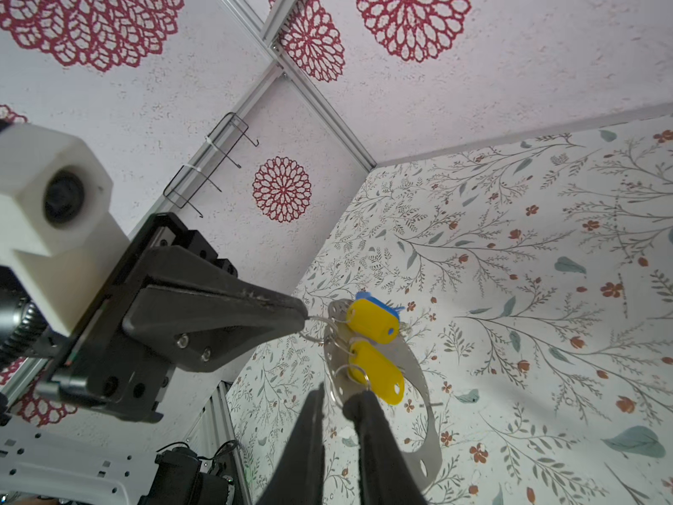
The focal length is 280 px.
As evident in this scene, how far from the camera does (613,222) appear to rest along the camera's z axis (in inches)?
11.97

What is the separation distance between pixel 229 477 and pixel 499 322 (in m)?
0.51

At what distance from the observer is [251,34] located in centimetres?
69.3

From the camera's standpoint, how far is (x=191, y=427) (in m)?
0.76

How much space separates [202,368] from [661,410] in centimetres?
33.4

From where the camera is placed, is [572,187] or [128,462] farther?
[128,462]

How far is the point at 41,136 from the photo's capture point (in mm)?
97

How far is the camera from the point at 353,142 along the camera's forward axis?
842 millimetres

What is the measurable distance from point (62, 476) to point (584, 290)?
2.074 feet

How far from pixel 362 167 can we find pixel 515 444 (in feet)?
2.51

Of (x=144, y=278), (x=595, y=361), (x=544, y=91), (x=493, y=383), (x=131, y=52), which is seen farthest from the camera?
(x=131, y=52)

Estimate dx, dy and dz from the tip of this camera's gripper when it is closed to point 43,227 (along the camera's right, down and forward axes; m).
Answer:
(-0.103, -0.056, 0.005)

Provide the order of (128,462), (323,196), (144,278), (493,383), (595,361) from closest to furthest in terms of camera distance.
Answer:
(144,278) → (595,361) → (493,383) → (128,462) → (323,196)

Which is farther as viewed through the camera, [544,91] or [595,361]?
[544,91]

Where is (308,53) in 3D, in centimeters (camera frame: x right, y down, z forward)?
(-6.6, -45.2, 67.4)

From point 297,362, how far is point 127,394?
46.8 centimetres

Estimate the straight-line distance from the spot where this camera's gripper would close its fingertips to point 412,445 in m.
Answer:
0.30

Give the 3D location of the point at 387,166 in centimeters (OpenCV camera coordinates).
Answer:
(14.3, -22.7, 78.4)

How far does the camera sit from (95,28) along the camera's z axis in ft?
1.86

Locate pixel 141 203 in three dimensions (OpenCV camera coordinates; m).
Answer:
(-0.440, -0.106, 0.645)

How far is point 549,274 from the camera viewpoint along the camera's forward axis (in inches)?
12.76

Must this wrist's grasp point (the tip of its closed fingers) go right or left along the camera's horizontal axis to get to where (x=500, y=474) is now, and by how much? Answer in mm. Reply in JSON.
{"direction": "right", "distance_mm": 151}

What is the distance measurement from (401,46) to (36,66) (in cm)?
69.1

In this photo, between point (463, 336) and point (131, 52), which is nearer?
point (463, 336)

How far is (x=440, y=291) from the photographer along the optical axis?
422 millimetres

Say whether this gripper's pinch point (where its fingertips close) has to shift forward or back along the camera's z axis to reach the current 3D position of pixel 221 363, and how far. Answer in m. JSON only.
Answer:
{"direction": "forward", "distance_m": 0.075}

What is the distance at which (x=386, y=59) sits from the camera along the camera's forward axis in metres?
0.56
